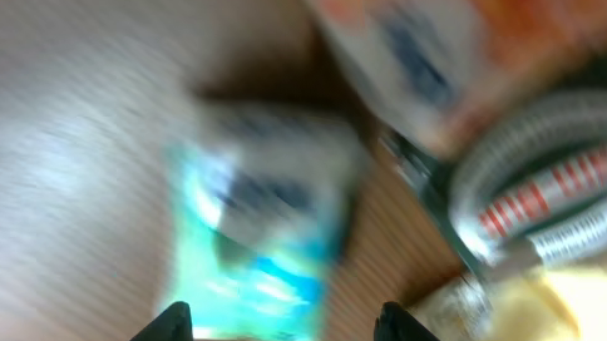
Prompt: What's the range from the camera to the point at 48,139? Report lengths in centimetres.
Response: I'd say 12.0 centimetres.

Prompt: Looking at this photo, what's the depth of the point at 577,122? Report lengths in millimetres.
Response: 101 millimetres from the camera.

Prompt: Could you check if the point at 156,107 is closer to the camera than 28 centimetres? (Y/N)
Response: Y

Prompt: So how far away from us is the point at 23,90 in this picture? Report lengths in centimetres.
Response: The depth is 11.1 centimetres.

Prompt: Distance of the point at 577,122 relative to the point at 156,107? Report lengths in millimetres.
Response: I'd say 110 millimetres.

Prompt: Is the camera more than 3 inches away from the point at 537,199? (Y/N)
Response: Y

